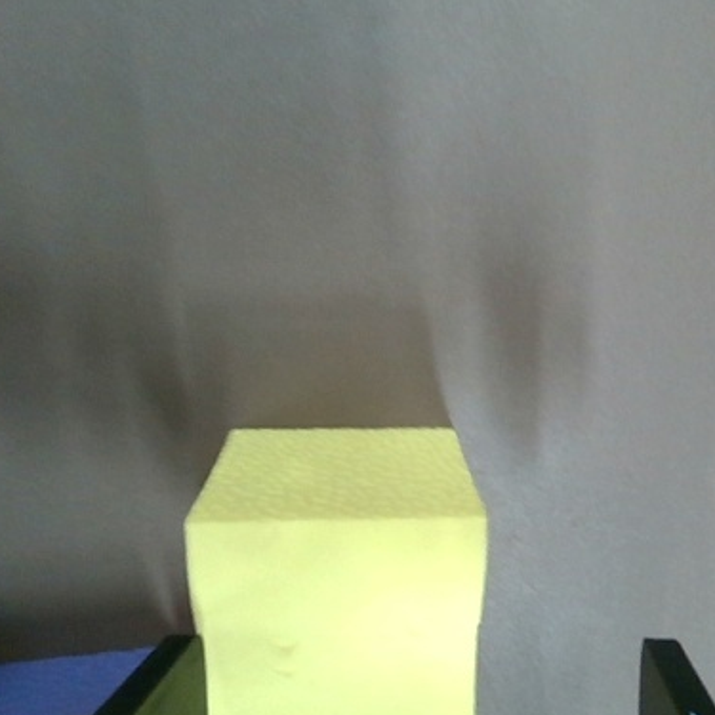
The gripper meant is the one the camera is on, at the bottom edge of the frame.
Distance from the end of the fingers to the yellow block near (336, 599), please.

Around 1.3 inches.

